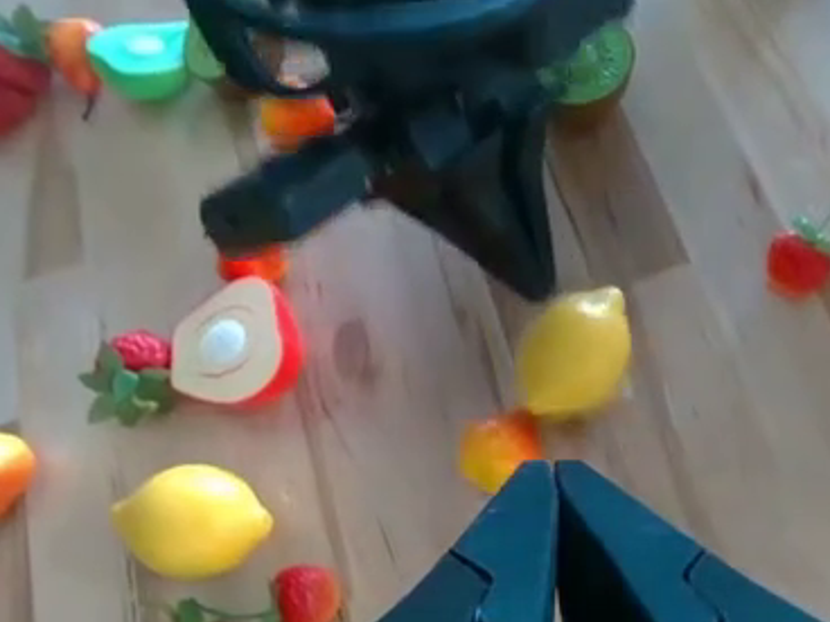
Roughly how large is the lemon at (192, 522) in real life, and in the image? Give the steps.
Actual span ≈ 4.6 cm
Endpoints: (157, 473), (227, 569)
Span in pixels = √((227 - 157)² + (569 - 473)²) = 119 px
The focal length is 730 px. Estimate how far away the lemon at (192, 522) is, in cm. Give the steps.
Depth = focal length · actual span / span in pixels = 730 · 4.6 / 119 = 28.2 cm
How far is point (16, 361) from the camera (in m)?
0.34
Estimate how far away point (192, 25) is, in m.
0.36
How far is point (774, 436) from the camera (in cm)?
29.3
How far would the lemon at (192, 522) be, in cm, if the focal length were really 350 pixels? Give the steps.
Depth = focal length · actual span / span in pixels = 350 · 4.6 / 119 = 13.5 cm
